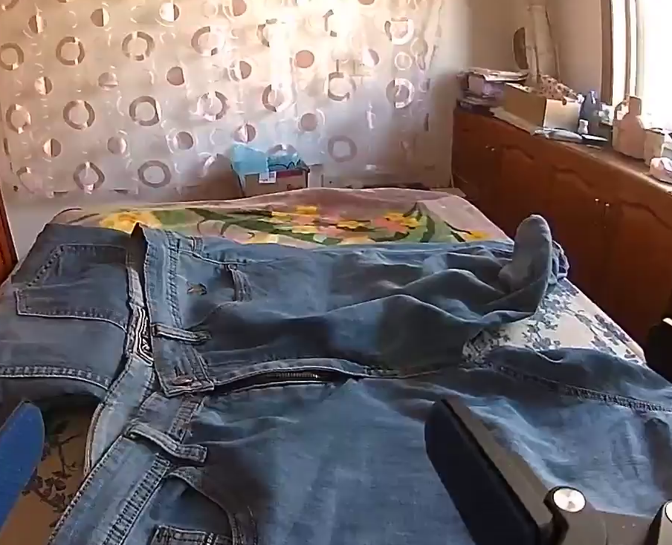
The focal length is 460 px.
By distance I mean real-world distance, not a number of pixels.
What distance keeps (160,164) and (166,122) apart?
0.678ft

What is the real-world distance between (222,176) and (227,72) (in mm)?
504

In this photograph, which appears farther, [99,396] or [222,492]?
[99,396]

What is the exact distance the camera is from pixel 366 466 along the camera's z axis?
0.960ft

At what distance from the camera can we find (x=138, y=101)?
1.835m

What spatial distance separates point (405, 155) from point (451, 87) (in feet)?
1.490

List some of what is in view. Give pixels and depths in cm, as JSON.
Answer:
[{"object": "jeans", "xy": [320, 446], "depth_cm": 29.8}]

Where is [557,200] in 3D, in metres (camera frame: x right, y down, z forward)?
(0.929, -0.288, 1.713)

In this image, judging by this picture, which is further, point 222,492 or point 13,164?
point 13,164

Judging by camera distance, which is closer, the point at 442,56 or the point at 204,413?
the point at 204,413

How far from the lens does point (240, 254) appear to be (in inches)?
20.44

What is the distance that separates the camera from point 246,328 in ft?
1.332

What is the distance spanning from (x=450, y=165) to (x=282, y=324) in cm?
221.6

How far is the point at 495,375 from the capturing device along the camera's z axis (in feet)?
1.230

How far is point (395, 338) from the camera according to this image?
0.407 m

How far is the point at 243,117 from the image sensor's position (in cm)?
203.2

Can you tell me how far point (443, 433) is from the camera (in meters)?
0.102

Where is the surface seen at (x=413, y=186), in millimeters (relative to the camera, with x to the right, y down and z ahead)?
(420, -446, 2370)
